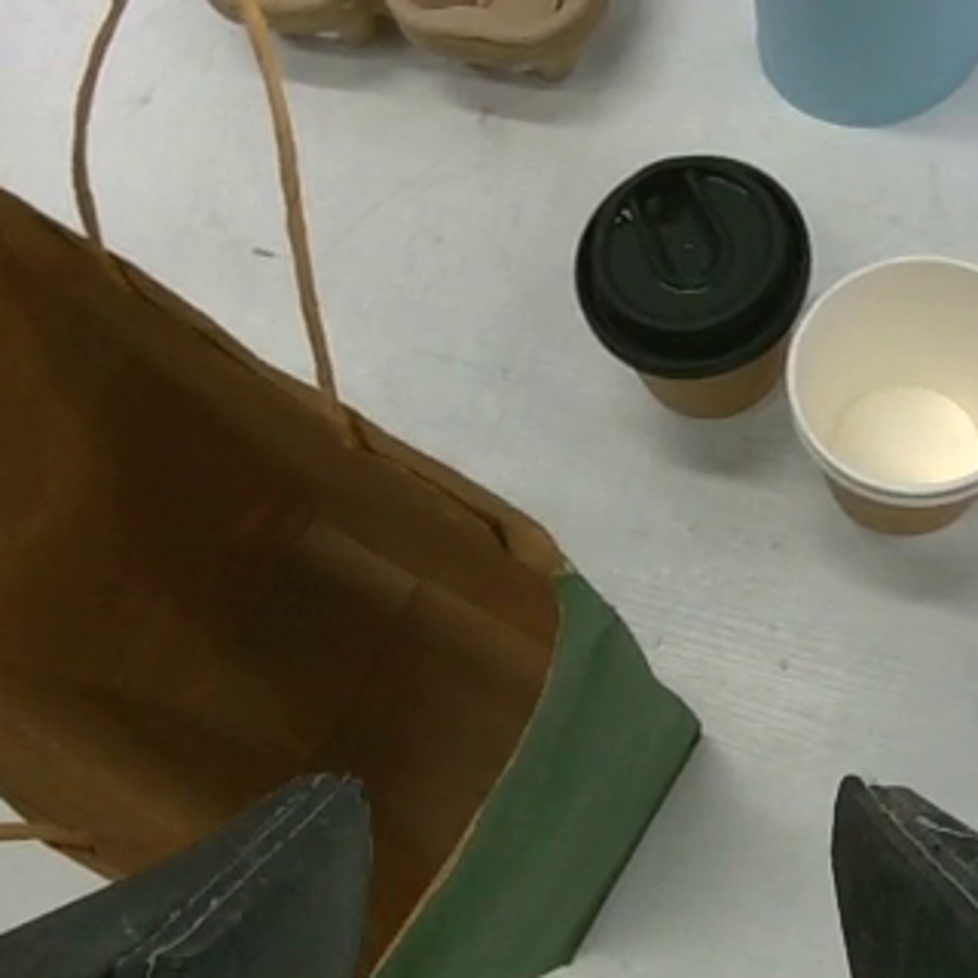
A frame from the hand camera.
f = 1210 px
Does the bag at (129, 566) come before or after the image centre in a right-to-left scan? after
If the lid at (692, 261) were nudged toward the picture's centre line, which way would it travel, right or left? left
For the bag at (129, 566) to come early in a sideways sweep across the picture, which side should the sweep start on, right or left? left
